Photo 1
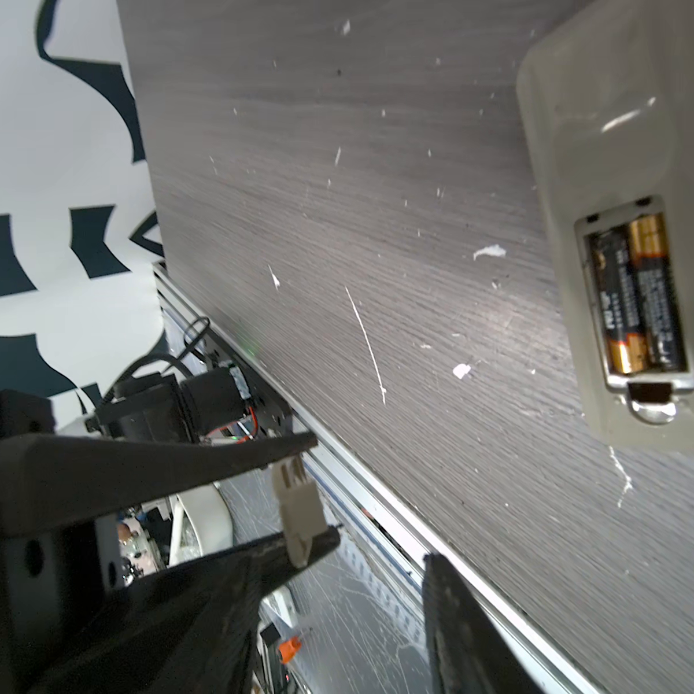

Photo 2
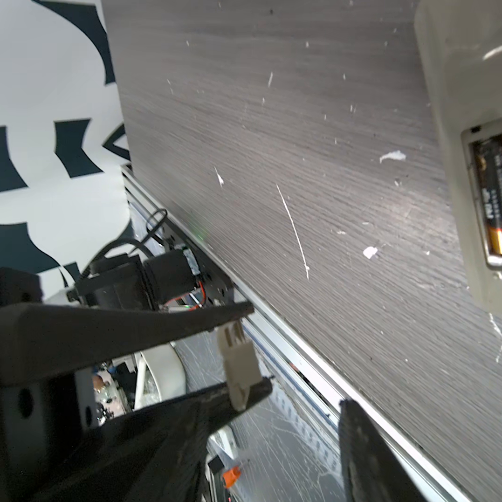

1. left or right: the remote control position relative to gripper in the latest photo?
right
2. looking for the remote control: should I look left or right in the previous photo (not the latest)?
right
